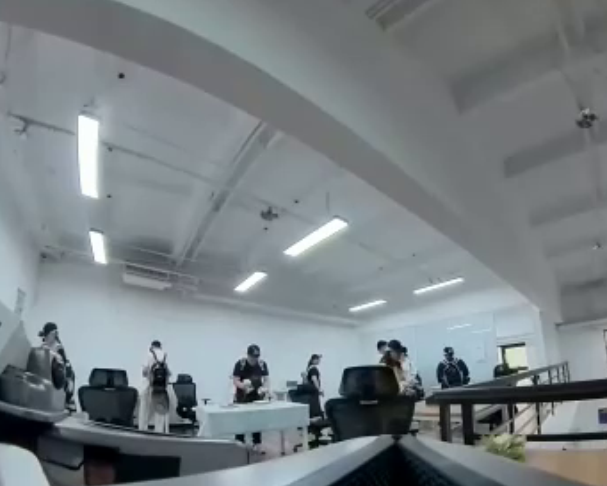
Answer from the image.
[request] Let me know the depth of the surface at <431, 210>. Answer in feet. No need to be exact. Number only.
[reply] 6
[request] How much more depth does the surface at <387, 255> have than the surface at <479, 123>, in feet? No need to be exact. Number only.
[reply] 10
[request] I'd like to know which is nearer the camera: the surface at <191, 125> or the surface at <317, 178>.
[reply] surface at <191, 125>
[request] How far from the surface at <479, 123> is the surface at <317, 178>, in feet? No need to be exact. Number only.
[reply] 7
